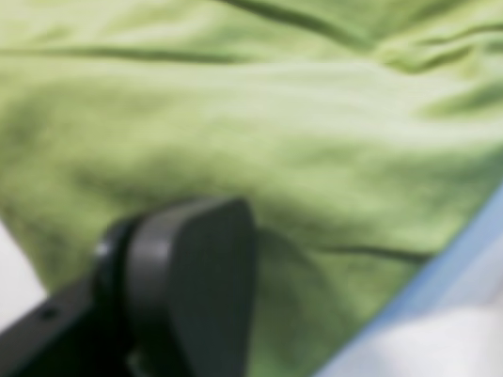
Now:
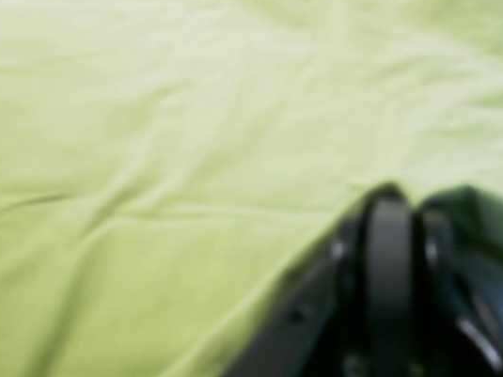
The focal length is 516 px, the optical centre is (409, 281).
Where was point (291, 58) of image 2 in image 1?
out of view
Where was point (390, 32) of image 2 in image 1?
out of view
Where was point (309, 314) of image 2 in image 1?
on the gripper
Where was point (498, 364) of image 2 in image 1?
on the gripper
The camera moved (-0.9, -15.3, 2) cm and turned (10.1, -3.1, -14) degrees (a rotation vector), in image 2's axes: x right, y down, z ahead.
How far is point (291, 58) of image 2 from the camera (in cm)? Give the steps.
In image 1: out of view, so can't triangulate
Depth by eye ≈ 28.4 cm
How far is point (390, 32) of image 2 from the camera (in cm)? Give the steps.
In image 1: out of view, so can't triangulate
Depth by eye ≈ 29.4 cm
